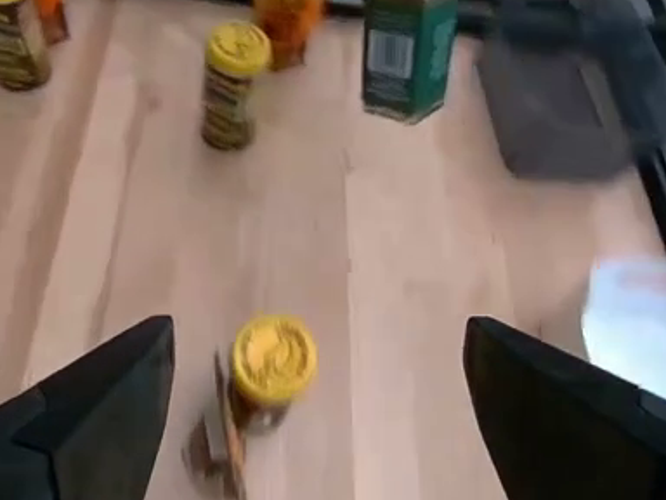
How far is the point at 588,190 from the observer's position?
1.869 ft

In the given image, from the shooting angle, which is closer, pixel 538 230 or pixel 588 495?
pixel 588 495

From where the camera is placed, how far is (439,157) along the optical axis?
0.548 m

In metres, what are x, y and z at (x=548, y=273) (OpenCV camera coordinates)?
(0.185, 0.020, 0.512)

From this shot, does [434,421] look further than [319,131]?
No

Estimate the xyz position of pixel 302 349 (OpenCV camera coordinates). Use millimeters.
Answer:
(-18, 55, 312)

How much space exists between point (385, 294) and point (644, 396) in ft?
1.278

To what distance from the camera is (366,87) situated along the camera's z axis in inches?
13.78

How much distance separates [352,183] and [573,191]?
21.7 cm

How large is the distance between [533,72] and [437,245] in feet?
0.862

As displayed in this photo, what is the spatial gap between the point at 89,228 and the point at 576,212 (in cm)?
44.0

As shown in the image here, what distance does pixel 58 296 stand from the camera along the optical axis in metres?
0.401

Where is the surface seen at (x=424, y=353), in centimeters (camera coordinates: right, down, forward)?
(6.9, 8.0, 44.8)

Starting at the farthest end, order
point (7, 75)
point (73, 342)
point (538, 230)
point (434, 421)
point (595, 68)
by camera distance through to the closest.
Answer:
point (595, 68)
point (538, 230)
point (7, 75)
point (434, 421)
point (73, 342)

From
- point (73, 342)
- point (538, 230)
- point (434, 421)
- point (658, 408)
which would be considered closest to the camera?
point (658, 408)

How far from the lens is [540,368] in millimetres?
85

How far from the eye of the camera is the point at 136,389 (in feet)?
0.263

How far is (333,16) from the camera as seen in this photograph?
2.016 feet

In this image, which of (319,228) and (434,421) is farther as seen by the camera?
(319,228)

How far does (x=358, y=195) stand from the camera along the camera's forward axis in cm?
50.6

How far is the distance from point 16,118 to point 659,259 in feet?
1.951

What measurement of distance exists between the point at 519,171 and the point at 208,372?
346mm

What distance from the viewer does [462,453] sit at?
41.8 cm
